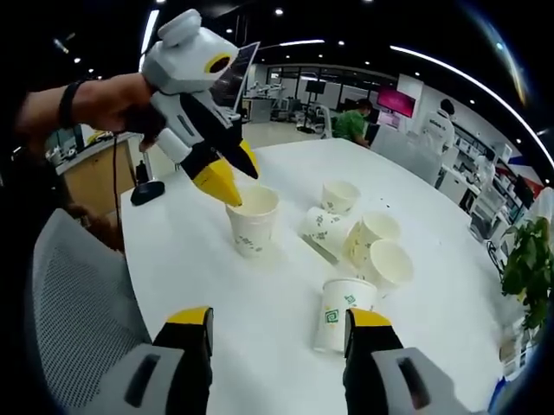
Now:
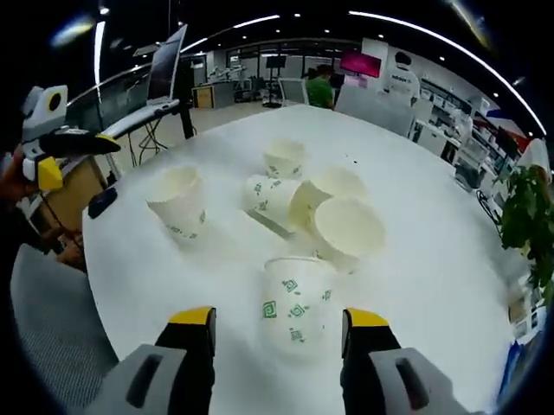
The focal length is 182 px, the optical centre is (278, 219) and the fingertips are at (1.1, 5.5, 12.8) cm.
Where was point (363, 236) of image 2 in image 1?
[400, 270]
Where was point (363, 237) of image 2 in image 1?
[400, 271]
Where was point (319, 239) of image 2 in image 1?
[363, 269]
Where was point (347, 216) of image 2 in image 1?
[390, 255]
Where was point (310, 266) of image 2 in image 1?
[364, 288]
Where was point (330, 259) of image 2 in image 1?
[375, 285]
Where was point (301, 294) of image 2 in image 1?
[357, 306]
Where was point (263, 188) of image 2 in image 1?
[324, 221]
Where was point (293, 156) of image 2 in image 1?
[349, 197]
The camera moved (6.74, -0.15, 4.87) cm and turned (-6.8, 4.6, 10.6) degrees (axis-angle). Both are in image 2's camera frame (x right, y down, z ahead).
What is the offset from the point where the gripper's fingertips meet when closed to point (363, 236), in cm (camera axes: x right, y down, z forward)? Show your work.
Same point in image 1: (400, 270)
Lens distortion: too large to triangulate
Depth by eye ≈ 15.2 cm
Right of the camera ≈ 7.7 cm
Down from the camera ≈ 1.5 cm
From the fingertips = (right, down, depth) − fingertips = (7.7, 1.5, 15.2) − (1.1, 5.5, 12.8) = (6.6, -4.0, 2.4) cm
Between the fingers? no
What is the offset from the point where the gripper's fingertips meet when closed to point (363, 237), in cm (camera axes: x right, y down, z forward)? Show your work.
Same point in image 1: (400, 271)
Lens distortion: too large to triangulate
Depth by eye ≈ 15.1 cm
Right of the camera ≈ 7.7 cm
Down from the camera ≈ 1.6 cm
From the fingertips = (right, down, depth) − fingertips = (7.7, 1.6, 15.1) − (1.1, 5.5, 12.8) = (6.6, -3.9, 2.3) cm
Between the fingers? no
